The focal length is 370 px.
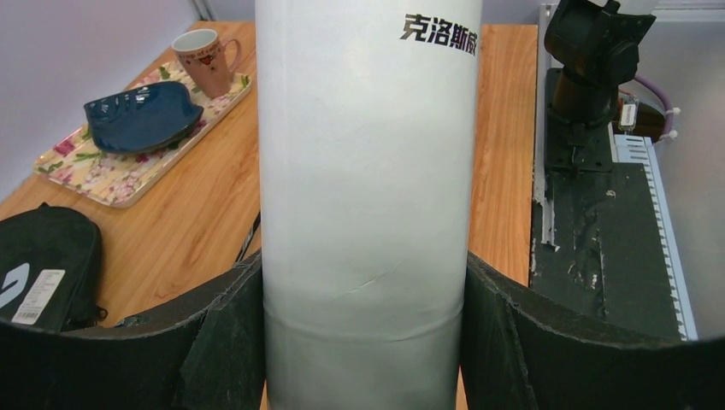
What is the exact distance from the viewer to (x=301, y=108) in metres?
0.084

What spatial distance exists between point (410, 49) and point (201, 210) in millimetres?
442

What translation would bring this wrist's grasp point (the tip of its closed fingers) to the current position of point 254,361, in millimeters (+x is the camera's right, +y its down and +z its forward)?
(-34, 30, -35)

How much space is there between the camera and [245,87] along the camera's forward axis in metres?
0.601

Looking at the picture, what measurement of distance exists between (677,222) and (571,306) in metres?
0.152

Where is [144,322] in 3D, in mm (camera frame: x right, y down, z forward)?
(-44, 22, 72)

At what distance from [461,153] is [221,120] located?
557 millimetres

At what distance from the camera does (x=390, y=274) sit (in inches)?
3.48

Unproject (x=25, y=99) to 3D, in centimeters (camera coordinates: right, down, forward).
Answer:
(-51.8, -16.5, 55.1)

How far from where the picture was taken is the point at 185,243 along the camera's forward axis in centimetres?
43.5

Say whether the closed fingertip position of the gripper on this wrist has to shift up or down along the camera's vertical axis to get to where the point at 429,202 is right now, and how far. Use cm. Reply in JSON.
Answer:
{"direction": "up", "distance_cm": 1.9}

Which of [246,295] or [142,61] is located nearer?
[246,295]

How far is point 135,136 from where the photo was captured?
52.4 centimetres

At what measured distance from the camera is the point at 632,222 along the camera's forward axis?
36.9 centimetres

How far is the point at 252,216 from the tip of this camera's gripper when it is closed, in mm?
328

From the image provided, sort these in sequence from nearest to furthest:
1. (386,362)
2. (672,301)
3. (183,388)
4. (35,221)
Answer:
(183,388) → (386,362) → (672,301) → (35,221)

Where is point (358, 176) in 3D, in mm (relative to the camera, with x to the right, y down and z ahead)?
(-2, -7, 84)

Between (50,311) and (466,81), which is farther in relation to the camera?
(50,311)

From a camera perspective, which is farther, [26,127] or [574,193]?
[26,127]

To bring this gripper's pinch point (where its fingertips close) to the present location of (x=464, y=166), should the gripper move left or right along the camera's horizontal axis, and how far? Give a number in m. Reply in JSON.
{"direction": "right", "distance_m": 0.026}

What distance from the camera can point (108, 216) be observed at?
1.567ft

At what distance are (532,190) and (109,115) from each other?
1.999ft

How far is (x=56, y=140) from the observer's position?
0.599m

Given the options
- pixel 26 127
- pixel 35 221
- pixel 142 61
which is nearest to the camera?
pixel 35 221

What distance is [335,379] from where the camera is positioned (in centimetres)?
9.3

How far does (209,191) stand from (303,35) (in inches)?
17.49

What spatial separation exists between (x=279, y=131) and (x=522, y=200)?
1.233 ft
